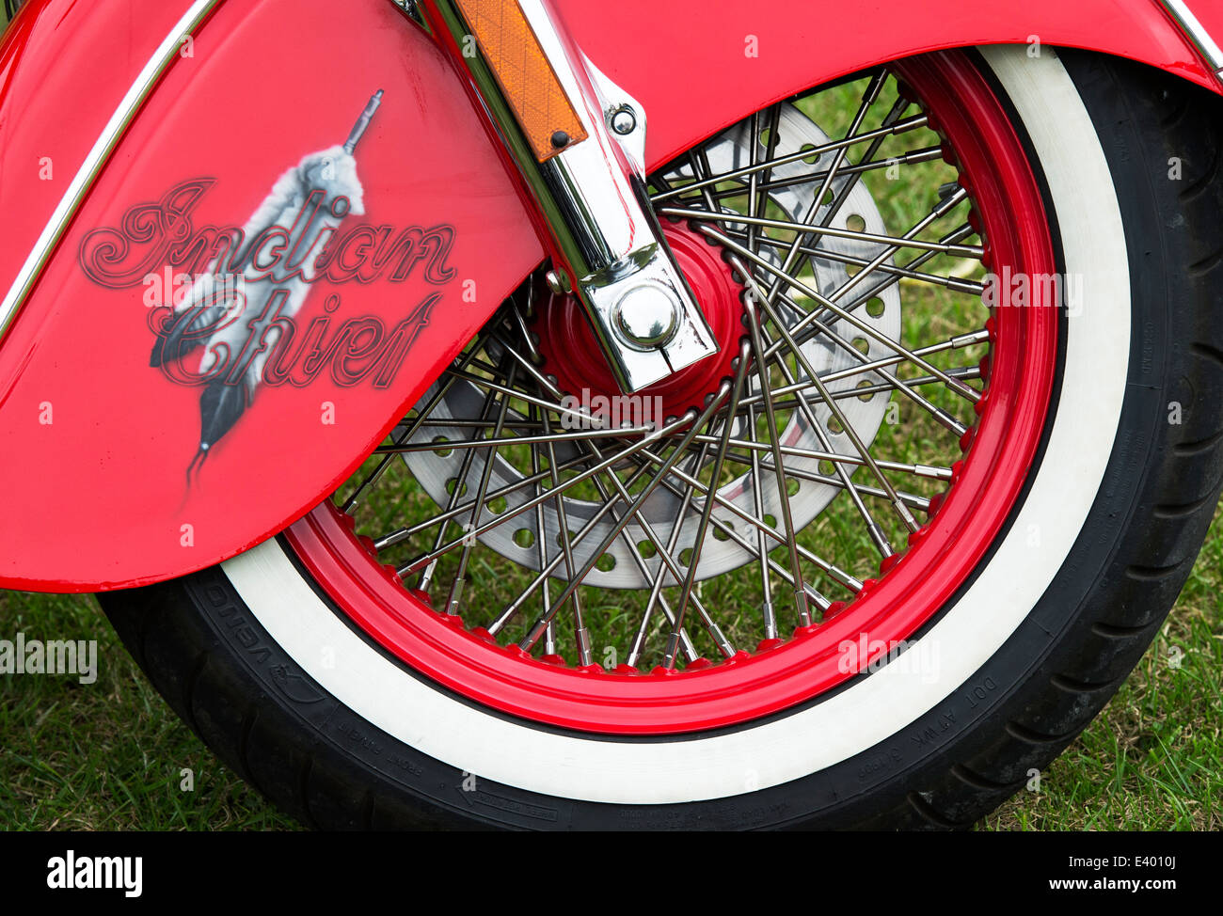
Seen from the camera, the brake rotor at (x=683, y=387) lies at a depth of 37.9 in.
The camera sees the indian chief logo at (x=269, y=284) at a depth of 33.7 in.
From where the picture was taken, the red wheel rim at (x=880, y=597) is about 36.9 in away.
The actual distance between the red wheel rim at (x=880, y=597) and the spoke at (x=777, y=460) is close to 3.8 in.
The camera depth at the spoke at (x=777, y=460) is 38.0 in.
The distance from the camera to the spot at (x=1026, y=522) is 35.5 in.
The spot at (x=445, y=300) lies at roughly 34.2 in from the camera.
A straight line from the indian chief logo at (x=269, y=284) to the brake rotor at (x=683, y=387) would be 9.5 in long.
